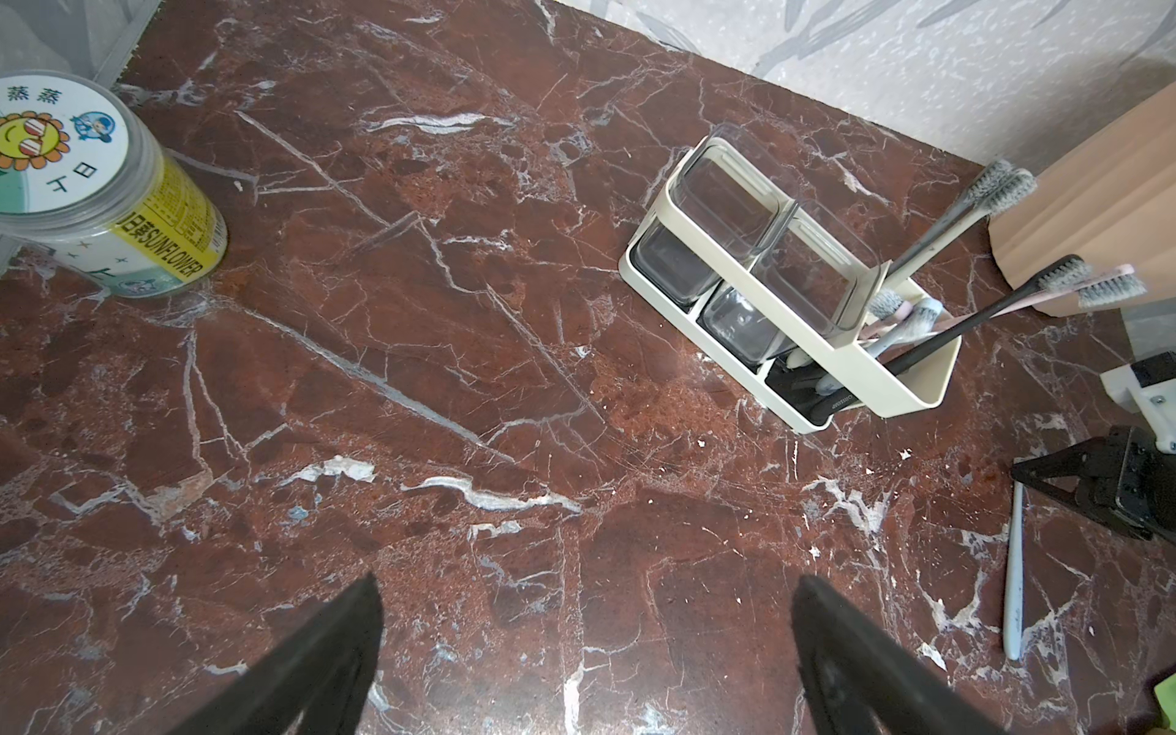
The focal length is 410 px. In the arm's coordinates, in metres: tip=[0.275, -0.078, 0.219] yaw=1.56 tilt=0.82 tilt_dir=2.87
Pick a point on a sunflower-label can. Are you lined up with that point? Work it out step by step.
Sunflower-label can: at (100, 197)
Where the gripper would land if it went straight down: (503, 539)
Error right in the picture ~ -0.215 m
Error up in the picture ~ 0.157 m
Picture right, in the arm's axes = (cos(yaw), sin(yaw)) = (cos(1.56), sin(1.56)) = (0.011, 1.000)
Picture up, in the arm's axes = (-sin(yaw), cos(yaw)) = (-1.000, 0.011)
Move = error right * picture right + error up * picture up = -0.215 * (0.011, 1.000) + 0.157 * (-1.000, 0.011) = (-0.159, -0.213) m
Goal = tip + move = (0.275, -0.078) + (-0.159, -0.213) = (0.116, -0.291) m
Distance to move = sqrt((-0.159)**2 + (-0.213)**2) = 0.266 m
Lined up (within 0.02 m)? 0.266 >= 0.02, so no
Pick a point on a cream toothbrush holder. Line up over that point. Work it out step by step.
Cream toothbrush holder: at (892, 396)
Where the gripper would land if it went straight down: (503, 539)
Error right in the picture ~ 0.243 m
Error up in the picture ~ 0.086 m
Picture right, in the arm's axes = (cos(yaw), sin(yaw)) = (cos(1.56), sin(1.56)) = (0.011, 1.000)
Picture up, in the arm's axes = (-sin(yaw), cos(yaw)) = (-1.000, 0.011)
Move = error right * picture right + error up * picture up = 0.243 * (0.011, 1.000) + 0.086 * (-1.000, 0.011) = (-0.083, 0.244) m
Goal = tip + move = (0.275, -0.078) + (-0.083, 0.244) = (0.192, 0.166) m
Distance to move = sqrt((-0.083)**2 + 0.244**2) = 0.258 m
Lined up to begin with (within 0.02 m)? 0.258 >= 0.02, so no
